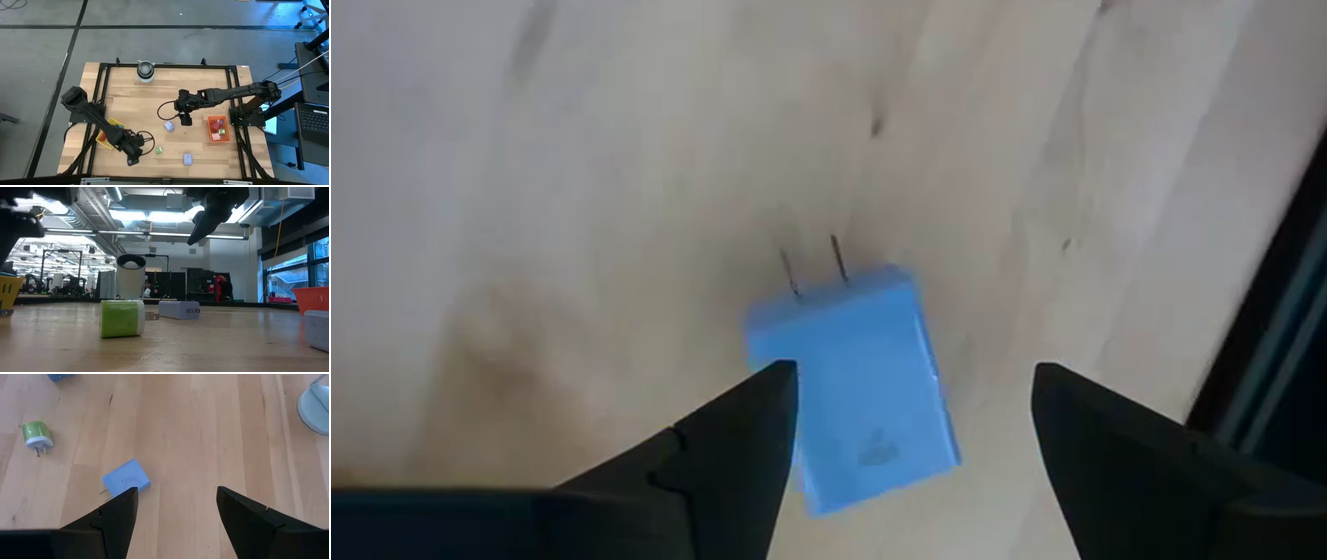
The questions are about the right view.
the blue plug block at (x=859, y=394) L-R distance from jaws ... Left by 1.1 centimetres.
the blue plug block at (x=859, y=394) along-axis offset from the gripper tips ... 3.0 centimetres.
